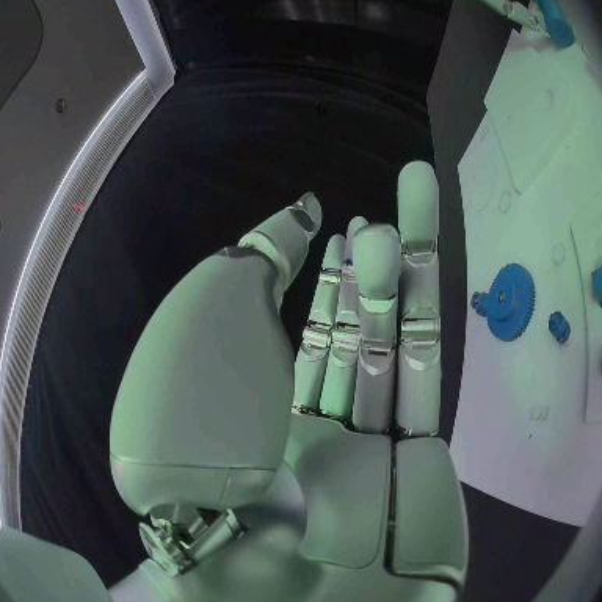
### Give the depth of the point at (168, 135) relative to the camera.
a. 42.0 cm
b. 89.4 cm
b

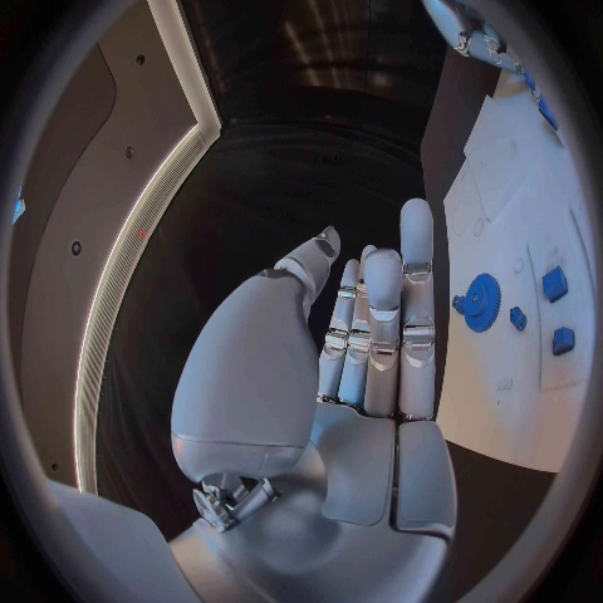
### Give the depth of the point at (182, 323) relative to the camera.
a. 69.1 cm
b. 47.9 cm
a

